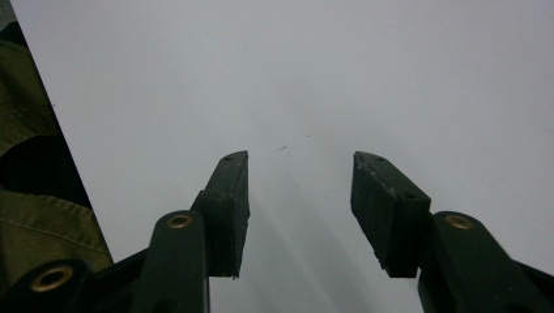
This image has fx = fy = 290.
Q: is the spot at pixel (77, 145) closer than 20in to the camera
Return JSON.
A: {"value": true}
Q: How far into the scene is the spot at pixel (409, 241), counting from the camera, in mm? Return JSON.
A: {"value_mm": 73}
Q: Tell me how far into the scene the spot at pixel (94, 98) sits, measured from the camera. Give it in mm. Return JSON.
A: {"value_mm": 206}
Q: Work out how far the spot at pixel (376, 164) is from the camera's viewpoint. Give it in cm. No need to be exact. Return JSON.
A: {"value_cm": 9}
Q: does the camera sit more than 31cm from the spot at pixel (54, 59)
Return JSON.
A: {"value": false}
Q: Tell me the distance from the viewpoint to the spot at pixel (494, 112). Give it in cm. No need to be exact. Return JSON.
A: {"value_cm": 19}
